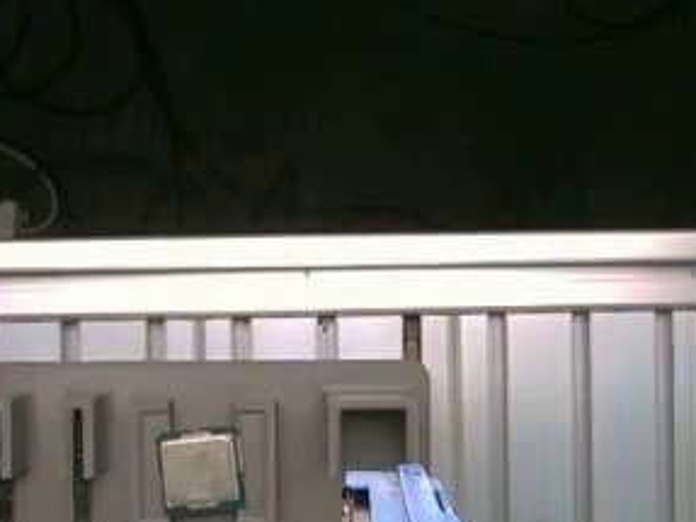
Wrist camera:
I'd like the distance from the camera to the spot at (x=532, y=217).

Depth: 130.4 centimeters.

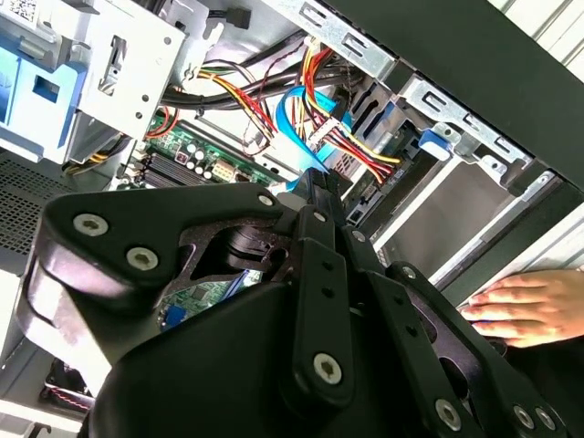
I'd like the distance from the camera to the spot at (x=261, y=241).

Depth: 11.2 centimeters.

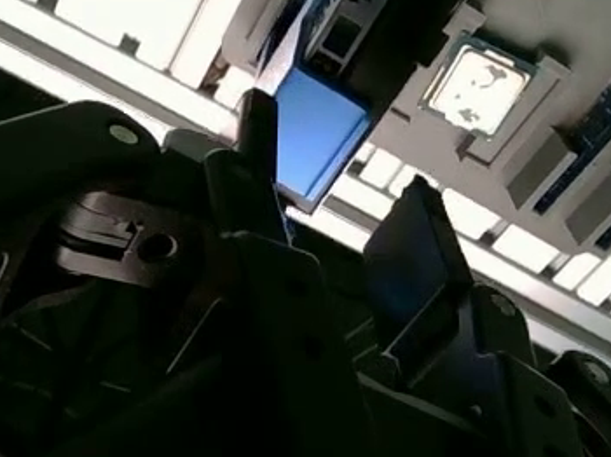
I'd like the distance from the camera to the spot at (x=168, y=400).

Depth: 7.7 centimeters.

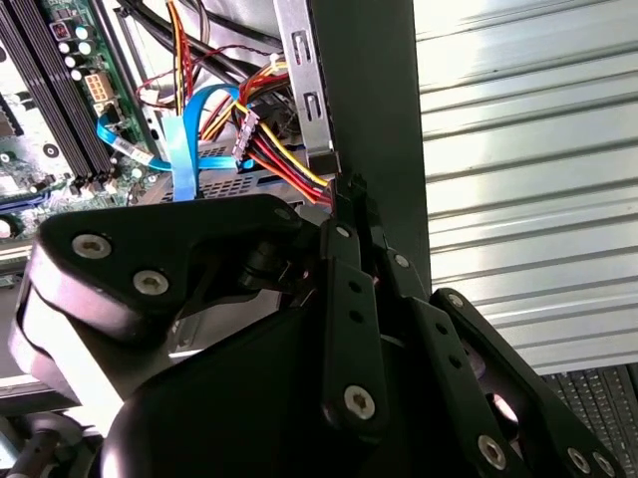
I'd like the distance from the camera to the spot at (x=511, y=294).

Depth: 42.9 centimeters.

